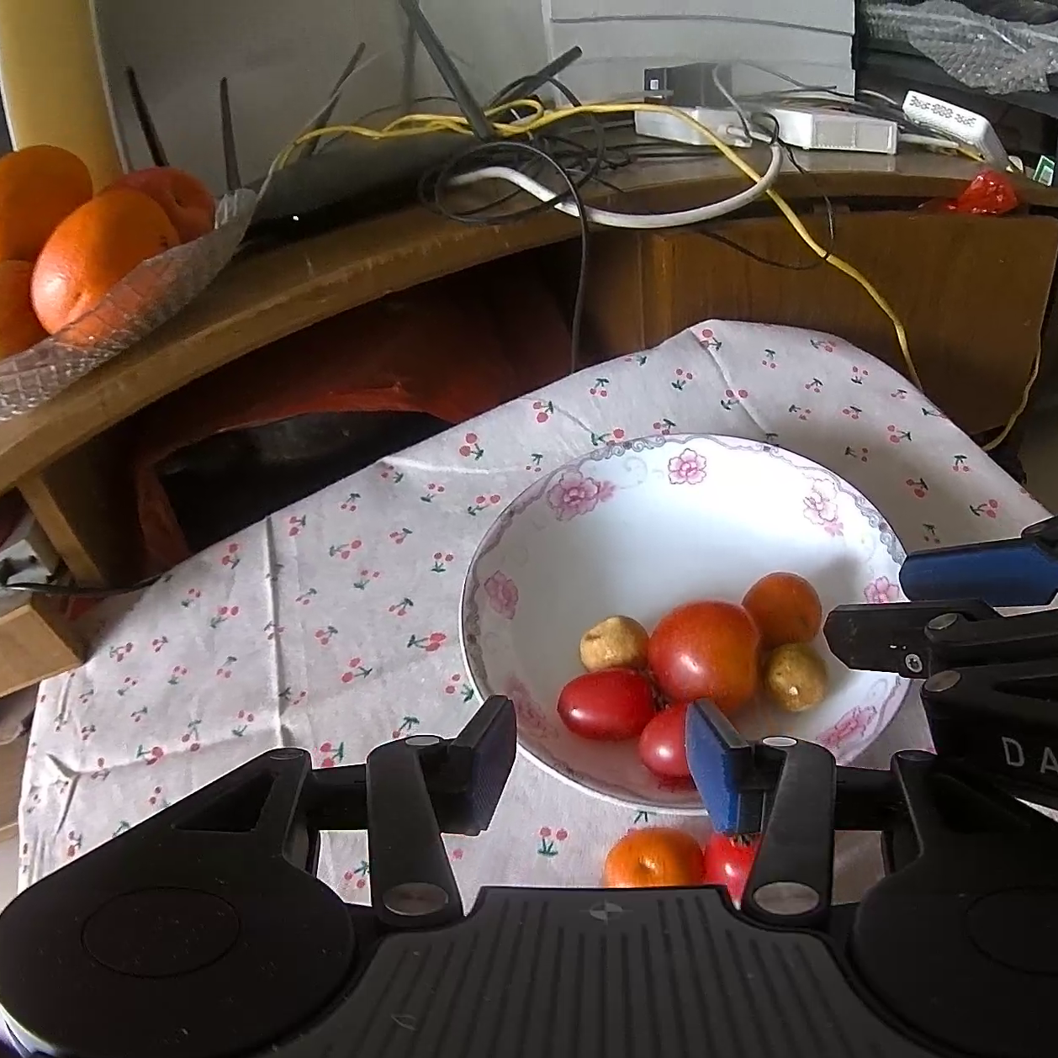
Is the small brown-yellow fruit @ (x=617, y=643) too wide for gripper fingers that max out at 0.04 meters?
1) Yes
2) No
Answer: 2
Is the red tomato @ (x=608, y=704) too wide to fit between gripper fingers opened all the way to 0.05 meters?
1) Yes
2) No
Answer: 2
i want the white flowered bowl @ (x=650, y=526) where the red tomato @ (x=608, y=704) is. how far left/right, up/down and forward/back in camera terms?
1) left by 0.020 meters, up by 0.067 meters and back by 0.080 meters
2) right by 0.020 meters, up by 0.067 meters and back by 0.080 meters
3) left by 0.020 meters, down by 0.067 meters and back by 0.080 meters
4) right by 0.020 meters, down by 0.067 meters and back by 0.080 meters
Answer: 3
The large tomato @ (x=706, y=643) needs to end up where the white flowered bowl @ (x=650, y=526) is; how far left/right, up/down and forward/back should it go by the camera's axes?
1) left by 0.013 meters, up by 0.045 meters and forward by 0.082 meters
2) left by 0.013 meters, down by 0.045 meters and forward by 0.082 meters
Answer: 1
